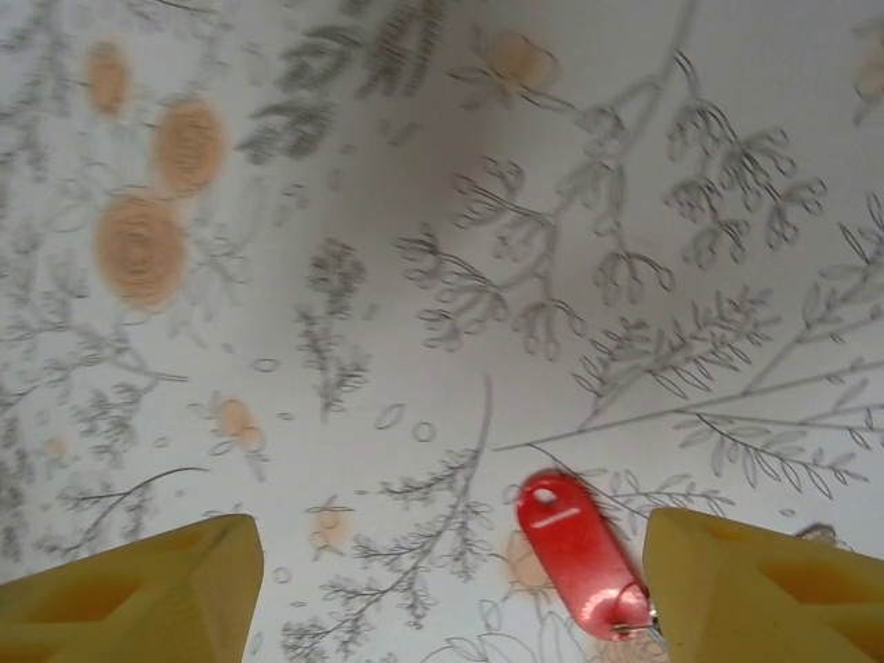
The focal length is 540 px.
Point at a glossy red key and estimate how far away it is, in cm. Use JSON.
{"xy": [587, 567], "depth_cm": 14.4}
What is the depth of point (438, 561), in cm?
16.3
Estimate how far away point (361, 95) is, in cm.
14.7
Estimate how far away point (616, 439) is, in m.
0.14
